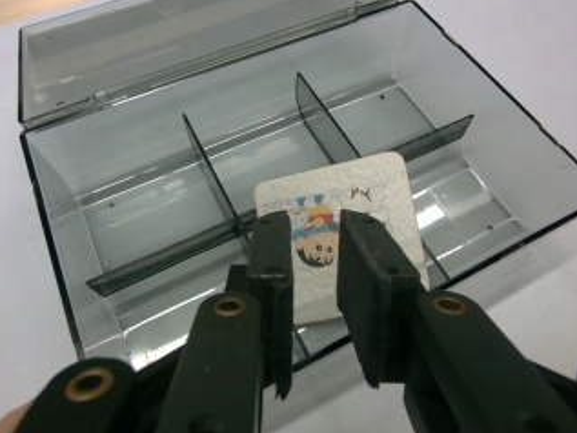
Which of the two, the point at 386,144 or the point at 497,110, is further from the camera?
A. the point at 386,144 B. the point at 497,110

A. the point at 386,144

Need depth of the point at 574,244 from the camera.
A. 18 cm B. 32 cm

A. 18 cm

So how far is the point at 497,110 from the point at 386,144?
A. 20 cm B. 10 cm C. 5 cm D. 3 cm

C. 5 cm

